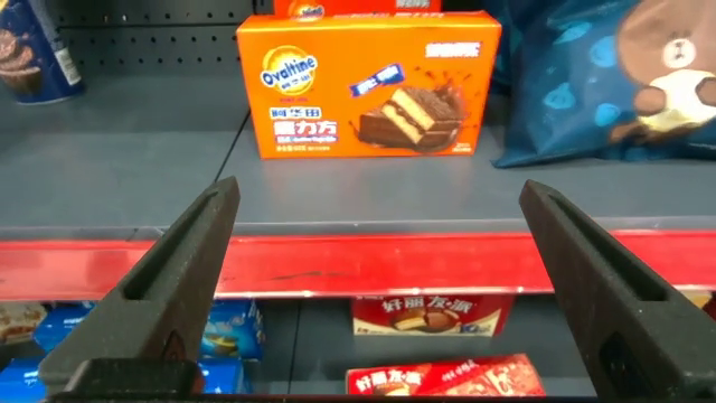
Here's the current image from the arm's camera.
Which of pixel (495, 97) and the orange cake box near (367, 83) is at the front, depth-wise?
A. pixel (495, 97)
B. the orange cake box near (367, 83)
B
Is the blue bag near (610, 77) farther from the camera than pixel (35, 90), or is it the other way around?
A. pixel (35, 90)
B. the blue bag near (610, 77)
A
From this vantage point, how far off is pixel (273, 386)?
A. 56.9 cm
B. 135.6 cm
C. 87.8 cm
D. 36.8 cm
A
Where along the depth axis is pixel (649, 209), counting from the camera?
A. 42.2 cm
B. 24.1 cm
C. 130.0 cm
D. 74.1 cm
B
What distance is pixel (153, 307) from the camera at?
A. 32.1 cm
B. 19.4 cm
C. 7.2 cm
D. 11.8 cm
C
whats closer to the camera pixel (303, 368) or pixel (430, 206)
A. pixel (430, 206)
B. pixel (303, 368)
A
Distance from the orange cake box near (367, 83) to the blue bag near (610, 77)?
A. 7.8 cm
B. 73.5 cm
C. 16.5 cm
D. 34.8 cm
C
